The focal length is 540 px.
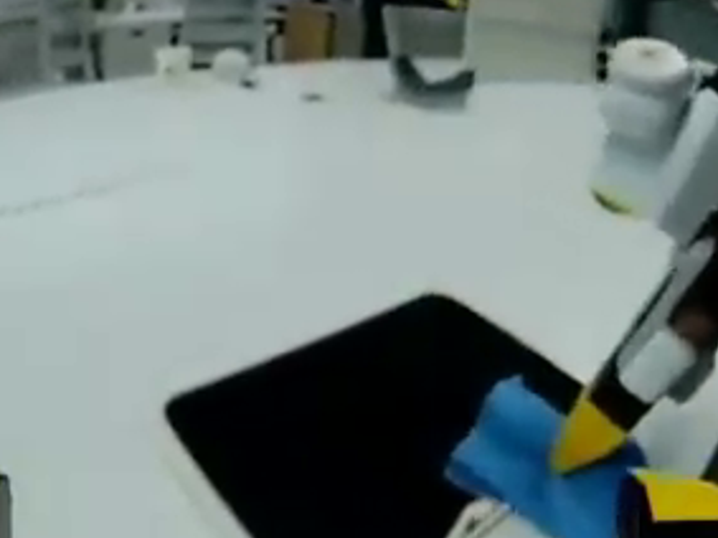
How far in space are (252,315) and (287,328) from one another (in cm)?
2.9

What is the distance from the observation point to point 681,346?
192 mm

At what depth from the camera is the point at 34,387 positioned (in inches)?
10.95

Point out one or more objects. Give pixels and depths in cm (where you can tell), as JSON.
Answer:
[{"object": "blue cloth", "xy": [541, 473], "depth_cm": 24.7}, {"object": "mirror", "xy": [361, 450]}]

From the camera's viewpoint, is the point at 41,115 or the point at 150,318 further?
the point at 41,115

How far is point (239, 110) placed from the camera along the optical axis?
864 mm

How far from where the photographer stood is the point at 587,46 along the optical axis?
1.51m

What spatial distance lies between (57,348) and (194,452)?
132 mm

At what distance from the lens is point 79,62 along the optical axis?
244.4 centimetres

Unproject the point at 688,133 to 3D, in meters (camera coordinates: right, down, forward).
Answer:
(0.136, -0.052, 0.185)

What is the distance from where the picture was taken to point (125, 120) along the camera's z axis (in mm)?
776

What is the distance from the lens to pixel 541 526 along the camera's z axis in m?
0.24

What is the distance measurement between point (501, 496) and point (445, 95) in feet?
2.90

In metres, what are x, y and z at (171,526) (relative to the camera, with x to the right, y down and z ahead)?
(-0.084, 0.122, 0.220)

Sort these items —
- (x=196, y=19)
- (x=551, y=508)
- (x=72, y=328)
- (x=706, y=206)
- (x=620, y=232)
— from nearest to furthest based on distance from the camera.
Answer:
(x=706, y=206) → (x=551, y=508) → (x=72, y=328) → (x=620, y=232) → (x=196, y=19)

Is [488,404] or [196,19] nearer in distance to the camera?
[488,404]

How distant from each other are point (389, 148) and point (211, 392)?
0.52 m

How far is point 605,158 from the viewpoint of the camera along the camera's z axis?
0.21 m
